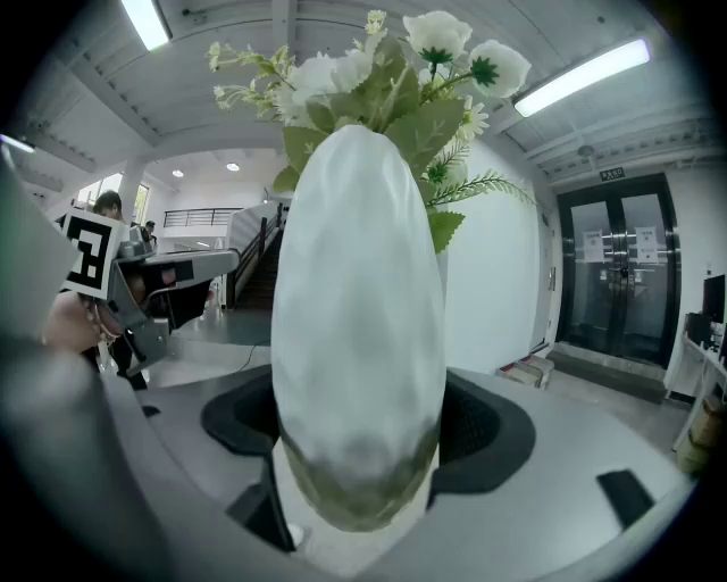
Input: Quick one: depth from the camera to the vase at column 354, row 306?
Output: 5.4 centimetres
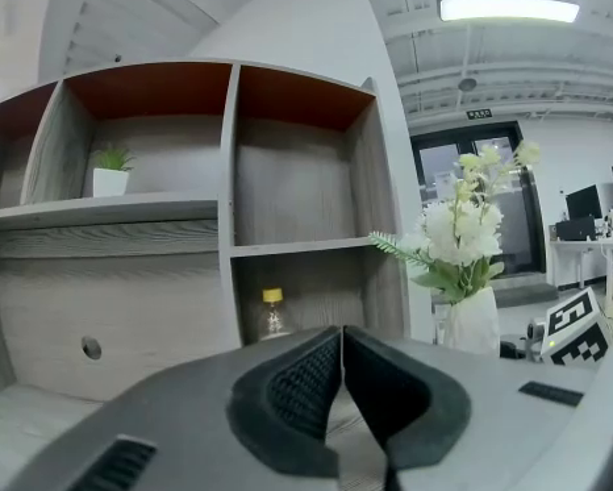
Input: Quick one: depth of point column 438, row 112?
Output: 203.9 centimetres
